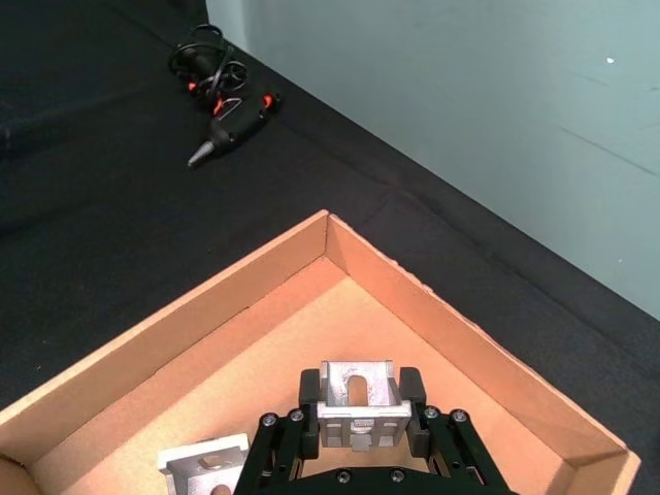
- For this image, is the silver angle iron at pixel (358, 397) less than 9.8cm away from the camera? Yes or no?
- No.
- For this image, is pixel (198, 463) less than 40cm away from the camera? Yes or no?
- Yes.
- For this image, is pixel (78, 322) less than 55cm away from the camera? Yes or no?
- Yes.
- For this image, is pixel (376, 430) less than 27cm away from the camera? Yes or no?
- Yes.
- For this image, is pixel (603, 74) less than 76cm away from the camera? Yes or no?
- Yes.
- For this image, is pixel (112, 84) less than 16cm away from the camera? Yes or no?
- No.
